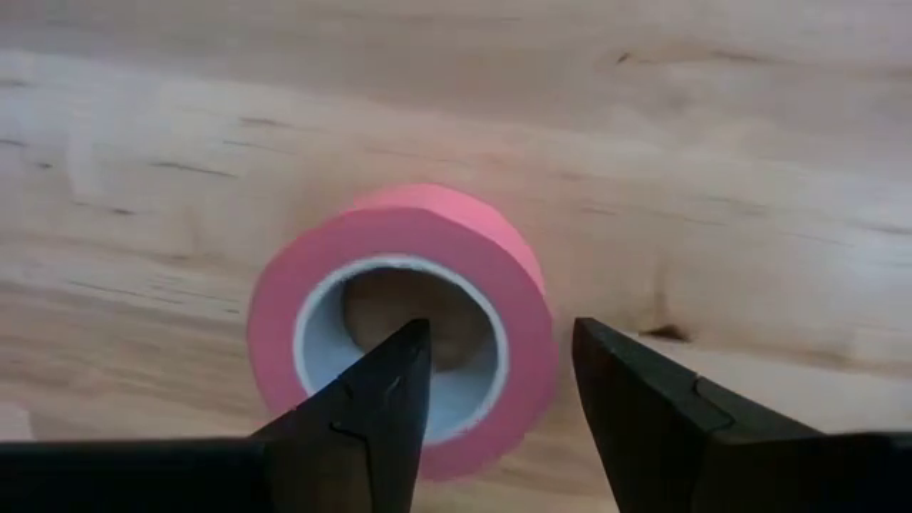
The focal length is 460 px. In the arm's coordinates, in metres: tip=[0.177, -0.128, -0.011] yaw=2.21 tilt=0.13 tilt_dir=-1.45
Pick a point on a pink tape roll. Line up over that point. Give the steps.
Pink tape roll: at (422, 228)
Spot straight below the gripper: (508, 335)
Gap right in the image ≈ -0.017 m
Gap up in the image ≈ 0.030 m
Image right, in the arm's axes = (cos(yaw), sin(yaw)) = (cos(2.21), sin(2.21)) = (-0.597, 0.803)
Image up, in the arm's axes = (-sin(yaw), cos(yaw)) = (-0.803, -0.597)
Move = gap right × image right + gap up × image up = -0.017 × (-0.597, 0.803) + 0.030 × (-0.803, -0.597) = (-0.014, -0.032) m
Goal = tip + move = (0.177, -0.128) + (-0.014, -0.032) = (0.163, -0.160) m
Distance to move = √((-0.014)² + (-0.032)²) = 0.035 m
Already lined up (within 0.02 m)? 0.035 ≥ 0.02, so no
